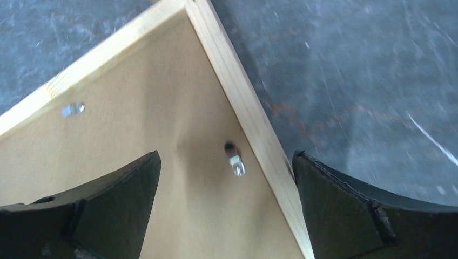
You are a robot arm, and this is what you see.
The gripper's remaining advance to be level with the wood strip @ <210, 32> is 71 millimetres.
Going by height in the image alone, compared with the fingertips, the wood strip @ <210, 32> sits higher.
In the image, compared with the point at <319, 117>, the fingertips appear lower.
